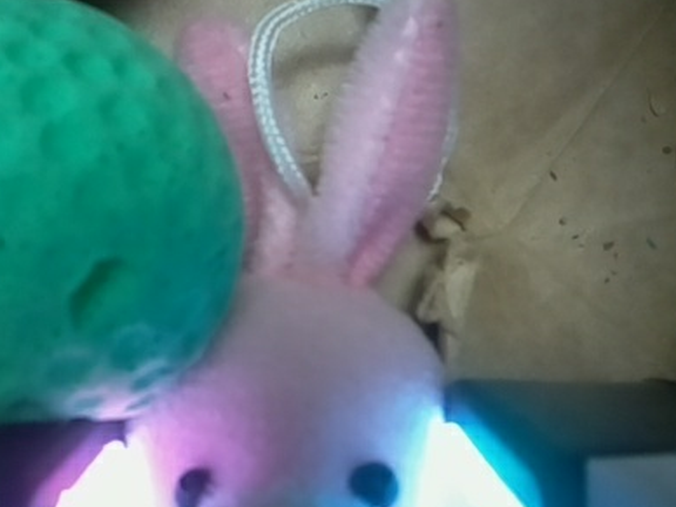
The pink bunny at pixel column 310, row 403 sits 5.4 cm from the camera.
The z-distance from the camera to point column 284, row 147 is 6.4 cm.
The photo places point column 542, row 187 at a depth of 7.7 cm.
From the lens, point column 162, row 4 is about 6.5 cm away.
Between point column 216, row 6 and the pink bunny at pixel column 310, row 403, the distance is 4.7 cm.
